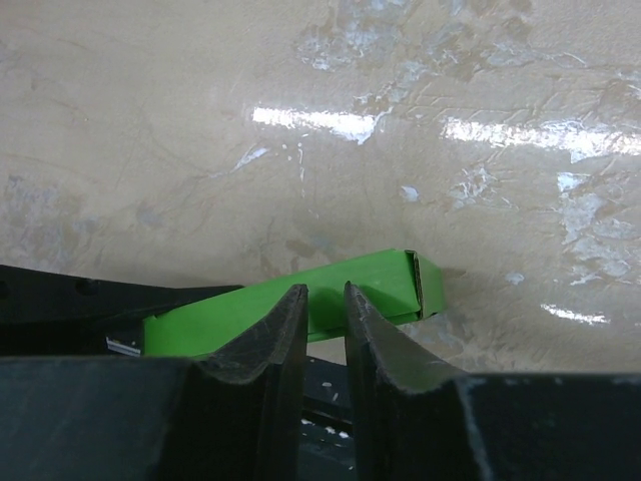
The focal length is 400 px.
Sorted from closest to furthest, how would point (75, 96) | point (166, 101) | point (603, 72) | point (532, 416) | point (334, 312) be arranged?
1. point (532, 416)
2. point (334, 312)
3. point (603, 72)
4. point (166, 101)
5. point (75, 96)

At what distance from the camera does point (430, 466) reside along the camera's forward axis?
0.035 meters

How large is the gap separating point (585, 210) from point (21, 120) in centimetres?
39.4

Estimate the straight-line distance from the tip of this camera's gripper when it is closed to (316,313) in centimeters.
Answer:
1.1

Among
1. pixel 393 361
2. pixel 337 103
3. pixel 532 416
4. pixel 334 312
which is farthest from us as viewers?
pixel 337 103

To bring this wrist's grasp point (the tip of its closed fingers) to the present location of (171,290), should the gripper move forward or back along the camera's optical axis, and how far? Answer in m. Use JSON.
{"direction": "forward", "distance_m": 0.037}

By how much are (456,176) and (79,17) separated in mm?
285

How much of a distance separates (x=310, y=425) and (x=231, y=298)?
0.407 feet

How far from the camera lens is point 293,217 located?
0.241 meters

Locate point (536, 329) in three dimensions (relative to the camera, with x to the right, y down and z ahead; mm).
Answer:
(108, 43, 204)

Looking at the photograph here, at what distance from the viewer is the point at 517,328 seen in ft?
0.679

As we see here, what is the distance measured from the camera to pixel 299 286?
142 millimetres

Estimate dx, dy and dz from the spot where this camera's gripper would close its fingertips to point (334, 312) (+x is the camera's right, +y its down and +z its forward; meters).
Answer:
(0.004, 0.008, 0.005)

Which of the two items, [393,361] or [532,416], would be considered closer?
[532,416]

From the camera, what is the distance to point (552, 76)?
0.190m

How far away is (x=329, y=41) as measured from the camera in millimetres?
223

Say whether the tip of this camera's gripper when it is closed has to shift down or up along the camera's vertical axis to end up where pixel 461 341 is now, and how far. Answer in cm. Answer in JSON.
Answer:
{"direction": "down", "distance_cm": 3.4}

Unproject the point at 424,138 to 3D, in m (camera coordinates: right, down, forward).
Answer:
(0.052, -0.058, 0.212)

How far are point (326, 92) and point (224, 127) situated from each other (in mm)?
70

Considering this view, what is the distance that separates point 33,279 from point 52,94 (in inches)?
8.70

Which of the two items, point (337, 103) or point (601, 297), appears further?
point (337, 103)

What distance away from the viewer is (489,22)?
19.6 cm

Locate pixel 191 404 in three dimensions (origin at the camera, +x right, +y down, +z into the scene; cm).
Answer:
(-1.1, 1.3, 3.2)

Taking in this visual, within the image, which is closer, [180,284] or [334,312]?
[334,312]

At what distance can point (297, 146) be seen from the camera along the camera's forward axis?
9.27 inches

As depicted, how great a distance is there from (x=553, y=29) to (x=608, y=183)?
7.9cm

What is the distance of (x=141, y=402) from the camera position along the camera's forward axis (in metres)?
0.032
